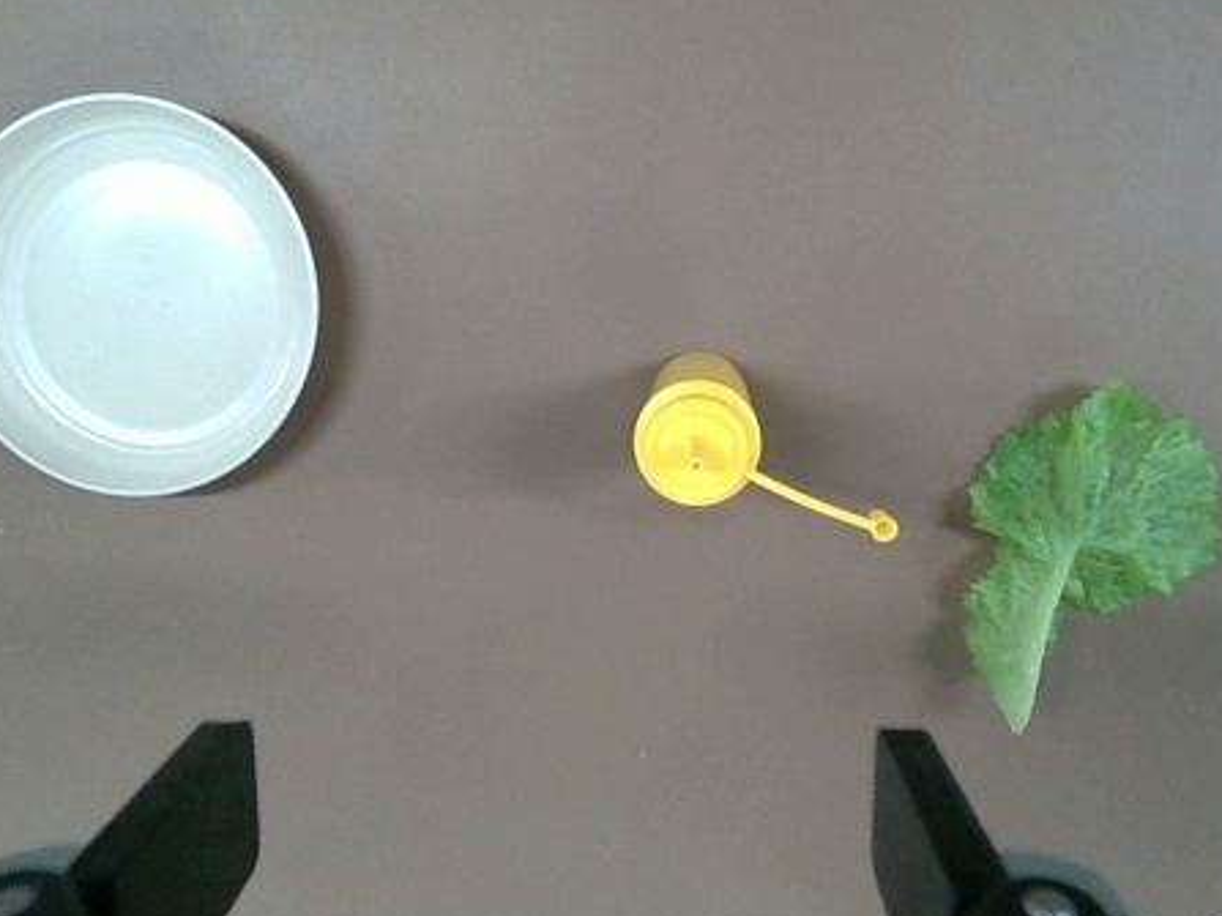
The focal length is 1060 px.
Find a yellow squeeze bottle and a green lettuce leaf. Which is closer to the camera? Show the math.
Yellow squeeze bottle: pixel (701, 444), depth ≈ 38.0 cm
Green lettuce leaf: pixel (1094, 499), depth ≈ 50.4 cm
Depths: 38.0 < 50.4
Answer: yellow squeeze bottle
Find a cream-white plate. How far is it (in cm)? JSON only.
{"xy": [124, 266], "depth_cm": 53.7}
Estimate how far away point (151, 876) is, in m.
0.118
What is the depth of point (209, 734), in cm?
14.5
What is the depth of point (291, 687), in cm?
56.4
